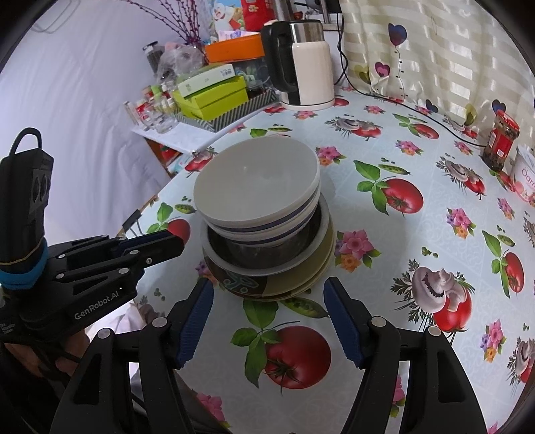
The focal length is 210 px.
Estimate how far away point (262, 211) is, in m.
0.141
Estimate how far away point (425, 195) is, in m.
0.237
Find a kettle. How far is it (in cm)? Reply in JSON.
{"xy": [301, 75], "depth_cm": 36.6}
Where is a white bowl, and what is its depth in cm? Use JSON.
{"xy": [259, 180], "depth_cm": 16.9}
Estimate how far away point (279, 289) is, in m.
0.184
